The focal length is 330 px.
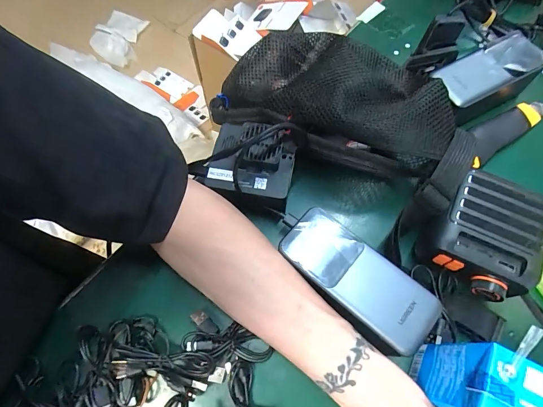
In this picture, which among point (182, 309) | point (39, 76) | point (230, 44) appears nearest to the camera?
point (39, 76)

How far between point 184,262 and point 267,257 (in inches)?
2.73

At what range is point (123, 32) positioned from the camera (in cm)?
130.4

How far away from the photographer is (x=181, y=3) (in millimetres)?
1410

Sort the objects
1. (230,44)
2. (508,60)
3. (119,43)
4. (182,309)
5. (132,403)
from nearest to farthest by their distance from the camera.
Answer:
(132,403), (182,309), (508,60), (230,44), (119,43)

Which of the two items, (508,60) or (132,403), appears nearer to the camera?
(132,403)

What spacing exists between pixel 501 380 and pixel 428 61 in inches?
12.04

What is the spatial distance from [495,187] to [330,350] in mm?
195

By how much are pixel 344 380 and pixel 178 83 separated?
1289mm

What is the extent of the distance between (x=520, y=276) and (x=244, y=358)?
230 mm

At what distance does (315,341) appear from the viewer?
0.800 ft

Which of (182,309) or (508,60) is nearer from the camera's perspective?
(182,309)

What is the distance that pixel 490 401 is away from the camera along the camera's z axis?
17.9 centimetres

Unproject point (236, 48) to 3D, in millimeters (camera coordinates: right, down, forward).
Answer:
(-86, -386, 820)

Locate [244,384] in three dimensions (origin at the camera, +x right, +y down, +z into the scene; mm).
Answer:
(-22, 148, 270)

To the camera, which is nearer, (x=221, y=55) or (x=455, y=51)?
(x=455, y=51)

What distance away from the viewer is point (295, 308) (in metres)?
0.249

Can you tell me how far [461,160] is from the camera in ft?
0.959

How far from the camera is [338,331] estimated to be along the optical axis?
245 millimetres

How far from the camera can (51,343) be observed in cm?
28.0

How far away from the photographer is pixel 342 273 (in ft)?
0.890

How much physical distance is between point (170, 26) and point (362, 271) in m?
1.519

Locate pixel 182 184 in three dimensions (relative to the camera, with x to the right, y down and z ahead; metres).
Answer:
(-0.073, -0.016, 0.272)
